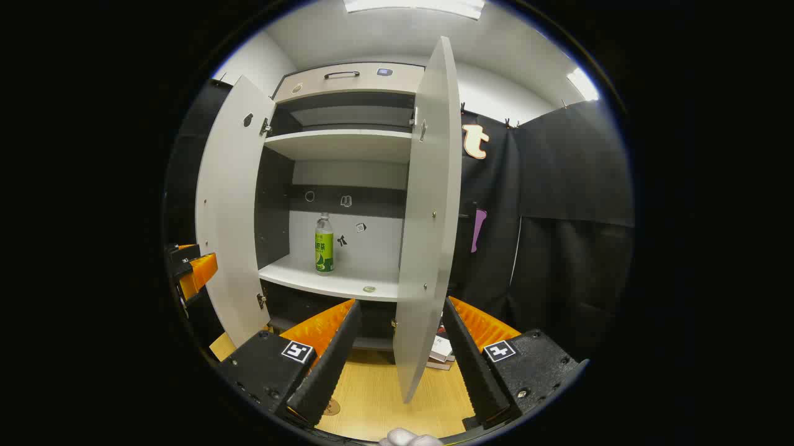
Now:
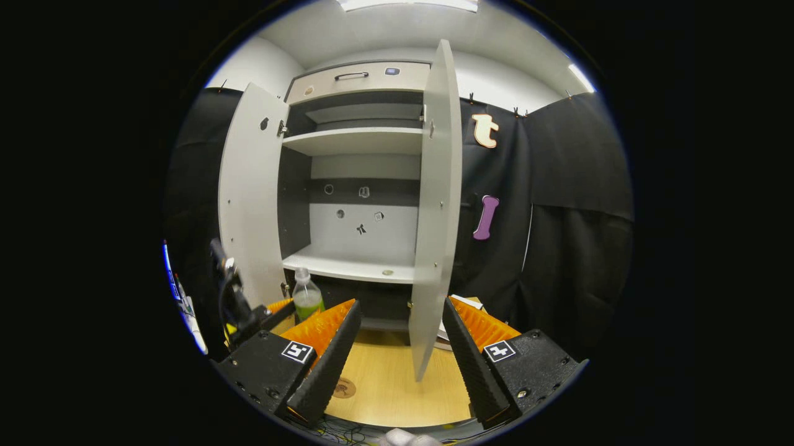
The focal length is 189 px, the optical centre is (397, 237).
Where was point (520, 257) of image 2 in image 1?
[508, 271]
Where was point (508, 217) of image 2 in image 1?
[496, 230]
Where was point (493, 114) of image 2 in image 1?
[484, 124]
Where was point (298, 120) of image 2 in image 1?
[283, 120]
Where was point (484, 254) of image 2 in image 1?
[471, 267]
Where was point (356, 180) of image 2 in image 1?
[338, 188]
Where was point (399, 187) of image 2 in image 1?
[382, 197]
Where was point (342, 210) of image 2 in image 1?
[323, 220]
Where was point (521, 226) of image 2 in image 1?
[509, 239]
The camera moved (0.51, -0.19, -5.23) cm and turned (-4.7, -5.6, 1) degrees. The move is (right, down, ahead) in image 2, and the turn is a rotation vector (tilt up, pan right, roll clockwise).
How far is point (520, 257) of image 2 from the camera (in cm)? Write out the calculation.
In image 1: (508, 271)
Lens distortion: too large to triangulate
Depth ≈ 104.7 cm
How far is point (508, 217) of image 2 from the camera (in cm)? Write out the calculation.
In image 1: (496, 230)
Lens distortion: too large to triangulate
Depth ≈ 100.6 cm
